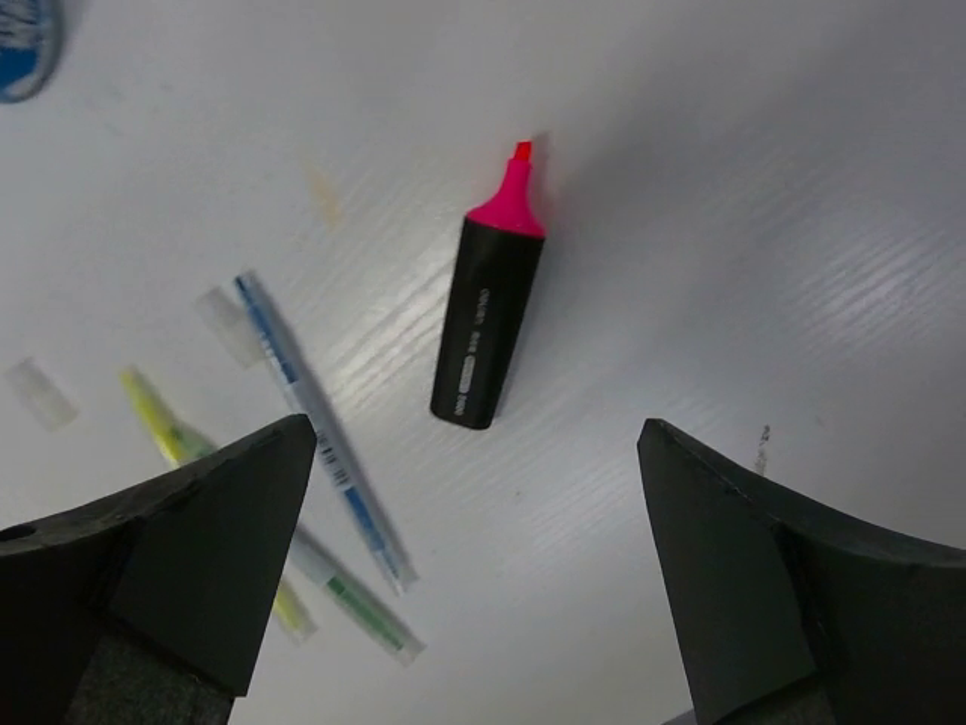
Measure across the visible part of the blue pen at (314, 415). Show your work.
Actual size ≈ 14.8 cm
Edge pixels: (243, 273), (402, 590)
Size in the image = √((402 - 243)² + (590 - 273)²) = 355 px
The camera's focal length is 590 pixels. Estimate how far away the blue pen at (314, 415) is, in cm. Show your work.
Depth = focal length × actual size / size in the image = 590 × 14.8 / 355 = 24.6 cm
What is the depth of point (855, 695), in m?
0.064
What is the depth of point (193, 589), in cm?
9.3
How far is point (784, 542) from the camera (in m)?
0.075
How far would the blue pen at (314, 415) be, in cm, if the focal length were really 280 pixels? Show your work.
Depth = focal length × actual size / size in the image = 280 × 14.8 / 355 = 11.7 cm
